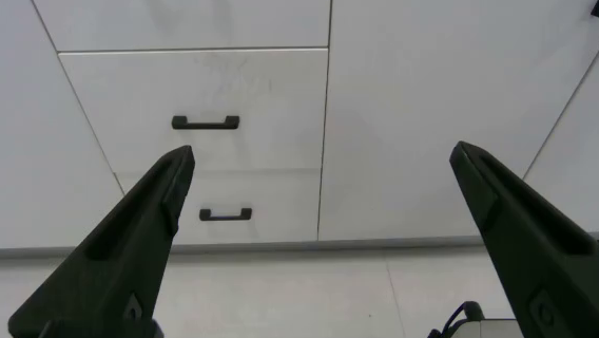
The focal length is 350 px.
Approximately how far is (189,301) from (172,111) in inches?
17.28

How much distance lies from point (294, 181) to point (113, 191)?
34.2 cm

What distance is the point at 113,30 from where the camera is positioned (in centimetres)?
45.9

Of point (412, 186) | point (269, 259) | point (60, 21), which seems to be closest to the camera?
point (60, 21)

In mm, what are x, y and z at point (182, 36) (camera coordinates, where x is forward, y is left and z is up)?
(465, 156, 177)

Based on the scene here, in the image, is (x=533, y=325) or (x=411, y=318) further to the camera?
(x=411, y=318)

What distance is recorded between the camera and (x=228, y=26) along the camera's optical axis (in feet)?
1.50

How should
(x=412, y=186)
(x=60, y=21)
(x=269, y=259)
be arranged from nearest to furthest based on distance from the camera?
(x=60, y=21) < (x=412, y=186) < (x=269, y=259)

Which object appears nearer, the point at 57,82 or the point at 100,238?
the point at 100,238

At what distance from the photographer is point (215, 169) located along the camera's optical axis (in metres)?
0.61

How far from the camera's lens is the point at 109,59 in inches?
19.03

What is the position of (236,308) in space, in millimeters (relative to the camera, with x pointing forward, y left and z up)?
(742, 137, -304)

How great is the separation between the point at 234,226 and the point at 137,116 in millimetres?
290

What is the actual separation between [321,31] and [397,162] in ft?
0.88

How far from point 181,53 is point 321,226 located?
0.42m

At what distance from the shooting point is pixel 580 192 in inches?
26.70

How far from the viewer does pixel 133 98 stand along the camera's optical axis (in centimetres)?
52.1

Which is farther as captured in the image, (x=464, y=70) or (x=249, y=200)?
(x=249, y=200)

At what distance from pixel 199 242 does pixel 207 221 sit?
9.7 centimetres

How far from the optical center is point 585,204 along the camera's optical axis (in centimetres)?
70.2

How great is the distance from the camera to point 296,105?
532 mm

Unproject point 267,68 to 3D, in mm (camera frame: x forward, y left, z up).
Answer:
(493, 46, 142)

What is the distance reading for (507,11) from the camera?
45.4 centimetres
